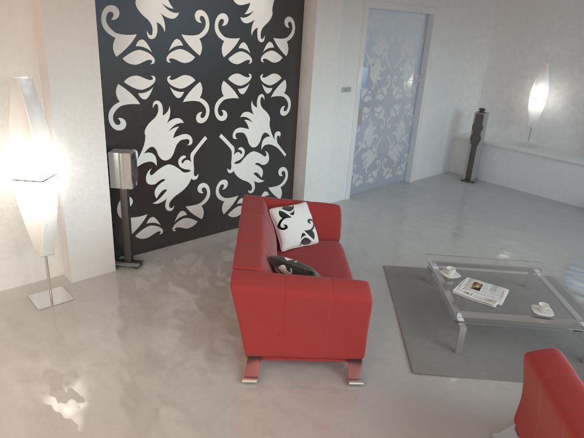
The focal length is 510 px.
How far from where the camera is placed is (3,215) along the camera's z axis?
161 inches

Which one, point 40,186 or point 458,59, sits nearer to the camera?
point 40,186

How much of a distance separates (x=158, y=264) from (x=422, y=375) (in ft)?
8.72

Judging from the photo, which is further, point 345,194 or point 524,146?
point 524,146

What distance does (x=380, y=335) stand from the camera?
398cm

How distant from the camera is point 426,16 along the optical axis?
23.5ft

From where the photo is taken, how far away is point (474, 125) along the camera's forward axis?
310 inches

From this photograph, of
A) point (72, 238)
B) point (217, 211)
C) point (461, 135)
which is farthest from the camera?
point (461, 135)

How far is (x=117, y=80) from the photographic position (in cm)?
438

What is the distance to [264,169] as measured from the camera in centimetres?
586

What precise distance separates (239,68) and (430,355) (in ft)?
10.9

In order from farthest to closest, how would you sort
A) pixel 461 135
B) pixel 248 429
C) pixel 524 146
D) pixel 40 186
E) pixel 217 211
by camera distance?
pixel 461 135 > pixel 524 146 > pixel 217 211 > pixel 40 186 > pixel 248 429

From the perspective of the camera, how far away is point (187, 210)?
5302 mm

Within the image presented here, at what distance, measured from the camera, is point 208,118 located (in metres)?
5.13

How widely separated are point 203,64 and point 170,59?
0.37 m

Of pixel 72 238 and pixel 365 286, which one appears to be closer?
pixel 365 286

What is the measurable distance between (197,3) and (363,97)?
111 inches

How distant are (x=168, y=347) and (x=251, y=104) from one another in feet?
9.29

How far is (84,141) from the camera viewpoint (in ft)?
13.6

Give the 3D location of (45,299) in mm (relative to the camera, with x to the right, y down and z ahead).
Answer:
(-2036, 661, 4174)

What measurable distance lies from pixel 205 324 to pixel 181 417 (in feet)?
3.27

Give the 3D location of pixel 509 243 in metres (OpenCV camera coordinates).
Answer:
(2.53, 0.28, 5.89)

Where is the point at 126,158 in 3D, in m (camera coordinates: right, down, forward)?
(-1.43, -0.52, 4.39)
